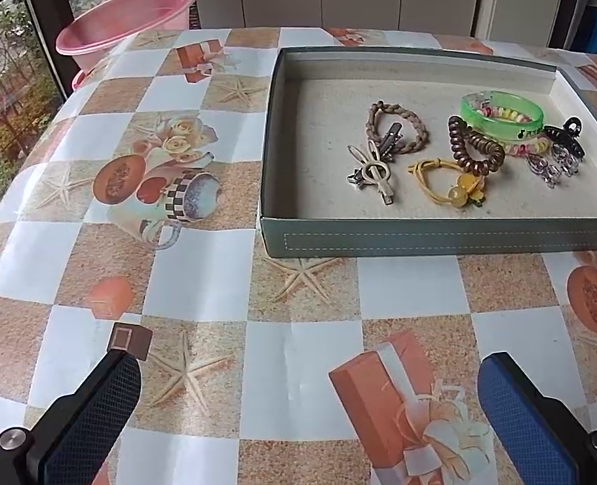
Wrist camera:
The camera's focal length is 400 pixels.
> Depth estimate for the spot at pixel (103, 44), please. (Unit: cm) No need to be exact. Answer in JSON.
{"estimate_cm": 75}
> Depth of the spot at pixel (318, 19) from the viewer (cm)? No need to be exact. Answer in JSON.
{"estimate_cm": 133}
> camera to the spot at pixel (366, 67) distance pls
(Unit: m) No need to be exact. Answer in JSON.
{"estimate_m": 0.35}
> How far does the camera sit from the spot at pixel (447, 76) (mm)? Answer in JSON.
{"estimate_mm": 352}
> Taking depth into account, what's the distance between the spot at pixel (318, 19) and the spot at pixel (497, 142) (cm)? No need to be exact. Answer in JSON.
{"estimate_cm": 130}
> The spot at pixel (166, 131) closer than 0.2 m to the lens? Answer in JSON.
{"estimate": false}
